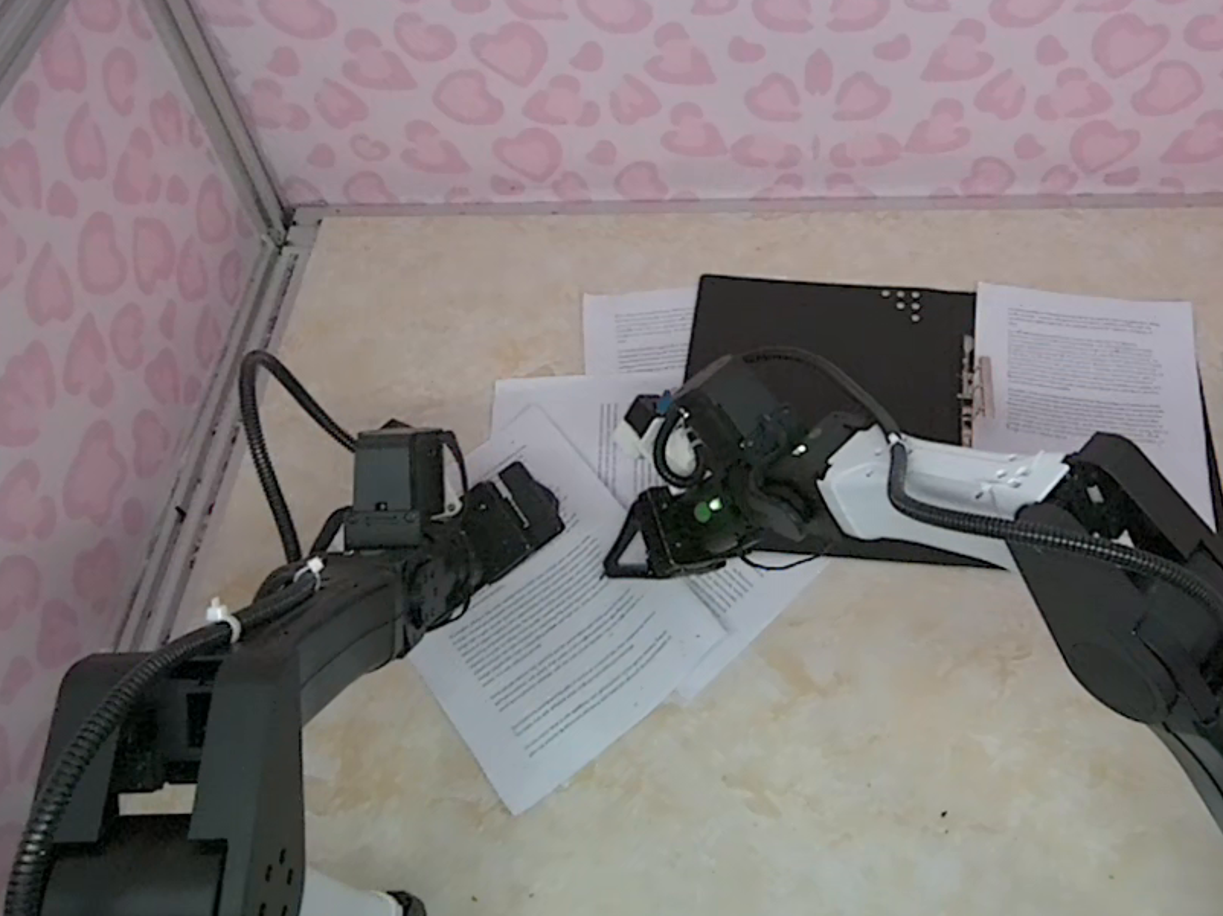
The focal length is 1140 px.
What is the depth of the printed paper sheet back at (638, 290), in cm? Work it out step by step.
Real size ~ 11.3 cm
Edges: (583, 291), (694, 288)
Size in the image = sqrt((694 - 583)**2 + (291 - 288)**2) = 111 px
Distance = focal length * real size / size in the image = 1140 * 11.3 / 111 = 116.1 cm
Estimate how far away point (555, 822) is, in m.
0.838
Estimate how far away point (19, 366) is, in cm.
87.8
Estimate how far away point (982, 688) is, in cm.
89.9
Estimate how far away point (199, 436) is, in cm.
111.0
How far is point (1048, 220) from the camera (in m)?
1.226
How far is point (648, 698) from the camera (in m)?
0.890
